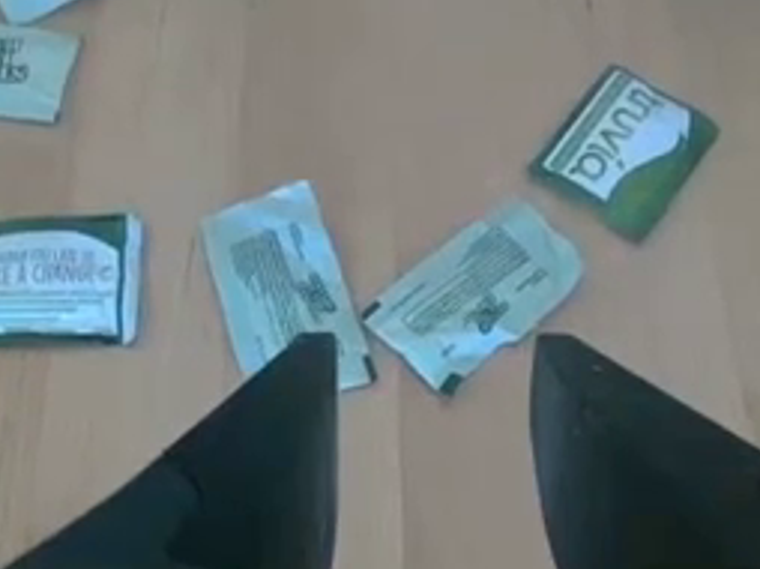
1. Before I do anything, I need to know how wide the green packet at x=629, y=145 is. [cm]
The true width of the green packet at x=629, y=145 is 4.0 cm.
2. What's the distance from my viewpoint to the green packet at x=629, y=145 in cm?
The z-distance from the camera to the green packet at x=629, y=145 is 29.7 cm.
